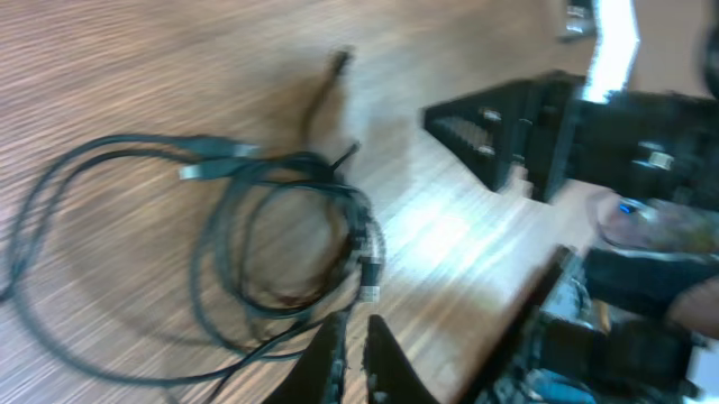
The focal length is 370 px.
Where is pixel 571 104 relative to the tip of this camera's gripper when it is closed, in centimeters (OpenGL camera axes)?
(10.9, 8.4, -9.1)

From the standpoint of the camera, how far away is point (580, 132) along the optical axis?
19.9cm

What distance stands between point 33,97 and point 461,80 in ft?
1.08

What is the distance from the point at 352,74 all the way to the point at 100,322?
230mm

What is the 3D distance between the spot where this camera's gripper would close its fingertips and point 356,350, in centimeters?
22.2

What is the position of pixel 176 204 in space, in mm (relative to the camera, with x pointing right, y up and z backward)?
(-108, -1, -213)

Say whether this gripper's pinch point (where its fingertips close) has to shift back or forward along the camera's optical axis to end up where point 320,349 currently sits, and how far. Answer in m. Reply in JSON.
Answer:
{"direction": "back", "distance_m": 0.024}

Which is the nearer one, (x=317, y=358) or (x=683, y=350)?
(x=317, y=358)

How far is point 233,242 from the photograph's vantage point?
23.4cm

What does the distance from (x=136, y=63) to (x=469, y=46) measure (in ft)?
0.99

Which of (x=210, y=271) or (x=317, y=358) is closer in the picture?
(x=317, y=358)

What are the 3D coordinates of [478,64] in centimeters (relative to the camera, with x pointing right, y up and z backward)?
(12.3, 14.5, -37.9)

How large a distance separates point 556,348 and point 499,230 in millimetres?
143

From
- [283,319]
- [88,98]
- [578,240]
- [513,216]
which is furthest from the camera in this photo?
[578,240]

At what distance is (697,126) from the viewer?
0.565 feet

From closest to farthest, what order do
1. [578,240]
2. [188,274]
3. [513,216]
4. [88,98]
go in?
[88,98], [188,274], [513,216], [578,240]

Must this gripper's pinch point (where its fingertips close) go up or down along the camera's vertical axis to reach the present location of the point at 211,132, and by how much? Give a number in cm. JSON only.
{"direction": "up", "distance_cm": 7.7}

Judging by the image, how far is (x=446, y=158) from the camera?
0.36 metres

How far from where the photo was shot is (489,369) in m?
0.40

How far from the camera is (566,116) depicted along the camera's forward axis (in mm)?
188

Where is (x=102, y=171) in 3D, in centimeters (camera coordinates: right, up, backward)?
(-13.6, 1.7, -19.1)

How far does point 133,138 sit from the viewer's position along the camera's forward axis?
0.20m

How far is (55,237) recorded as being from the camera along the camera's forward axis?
0.593 ft

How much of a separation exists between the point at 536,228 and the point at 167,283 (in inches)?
16.69

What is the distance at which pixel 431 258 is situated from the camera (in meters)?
0.35

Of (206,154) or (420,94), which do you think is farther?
(420,94)

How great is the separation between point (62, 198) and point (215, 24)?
13.0cm
